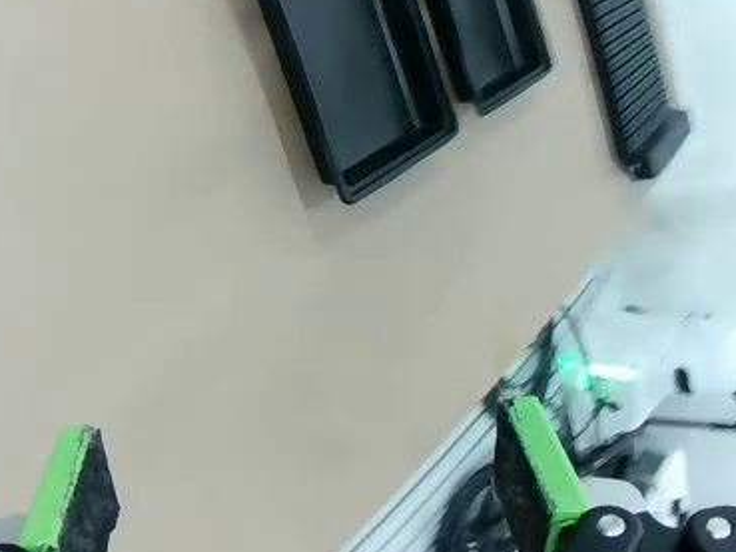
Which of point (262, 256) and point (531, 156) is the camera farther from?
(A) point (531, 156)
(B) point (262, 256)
A

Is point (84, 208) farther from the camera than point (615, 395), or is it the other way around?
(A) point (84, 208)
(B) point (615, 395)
B

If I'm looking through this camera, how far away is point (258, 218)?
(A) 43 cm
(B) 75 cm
A

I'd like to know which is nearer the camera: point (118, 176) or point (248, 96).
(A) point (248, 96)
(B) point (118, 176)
B

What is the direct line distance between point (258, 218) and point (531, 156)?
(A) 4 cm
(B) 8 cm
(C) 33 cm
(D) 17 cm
C

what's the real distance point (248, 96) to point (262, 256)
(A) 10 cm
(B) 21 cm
A

